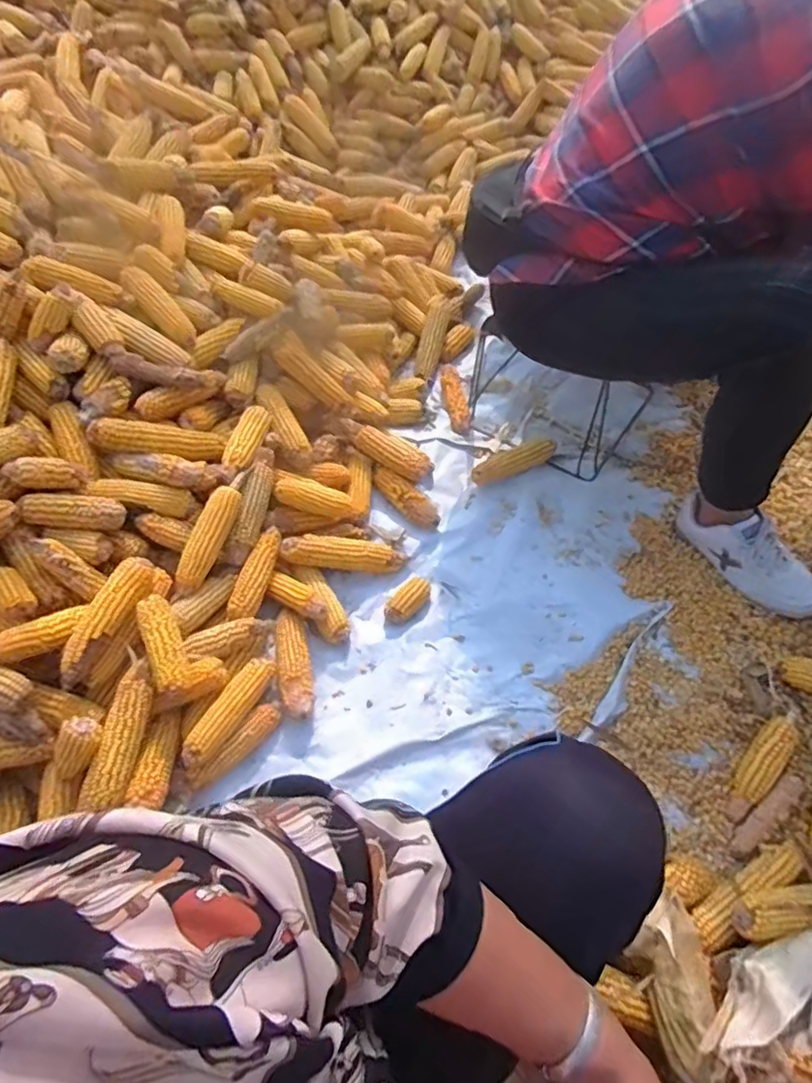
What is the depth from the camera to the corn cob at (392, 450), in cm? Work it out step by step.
Edge pixels: (353, 433), (431, 472)
Real size across the view: about 16.3 cm
Size in the image = sqrt((431 - 353)^2 + (472 - 433)^2) = 87 px
Focal length: about 610 px
Depth = focal length * real size / size in the image = 610 * 16.3 / 87 = 114.3 cm
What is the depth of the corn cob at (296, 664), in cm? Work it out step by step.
Edge pixels: (290, 612), (297, 718)
Real size across the view: about 16.9 cm
Size in the image = sqrt((297 - 290)^2 + (718 - 612)^2) = 106 px
Depth = focal length * real size / size in the image = 610 * 16.9 / 106 = 97.3 cm
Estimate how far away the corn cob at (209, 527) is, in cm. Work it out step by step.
Edge pixels: (239, 475), (182, 595)
Real size across the view: about 21.2 cm
Size in the image = sqrt((239 - 182)^2 + (595 - 475)^2) = 133 px
Depth = focal length * real size / size in the image = 610 * 21.2 / 133 = 97.2 cm
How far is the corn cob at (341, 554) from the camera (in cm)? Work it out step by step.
Edge pixels: (280, 548), (404, 560)
Real size across the view: about 21.5 cm
Size in the image = sqrt((404 - 280)^2 + (560 - 548)^2) = 125 px
Depth = focal length * real size / size in the image = 610 * 21.5 / 125 = 104.9 cm
